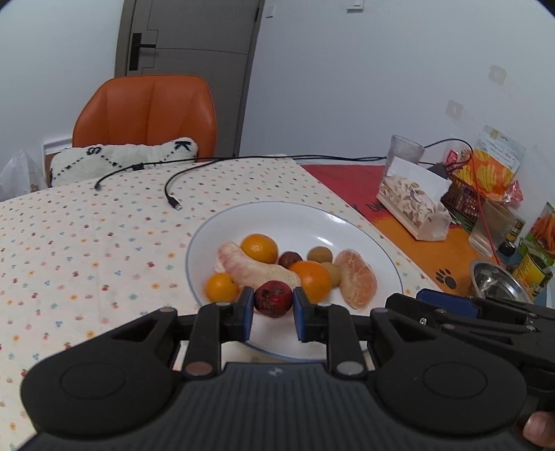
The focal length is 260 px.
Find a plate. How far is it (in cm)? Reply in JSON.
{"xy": [299, 227], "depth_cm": 30.9}
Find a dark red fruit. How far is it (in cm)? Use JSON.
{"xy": [272, 296], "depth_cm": 14.5}
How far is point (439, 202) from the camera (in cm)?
37.5
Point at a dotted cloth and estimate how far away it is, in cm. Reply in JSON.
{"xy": [89, 260], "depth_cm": 22.7}
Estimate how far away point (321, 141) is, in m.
1.126
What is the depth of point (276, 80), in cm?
130.5
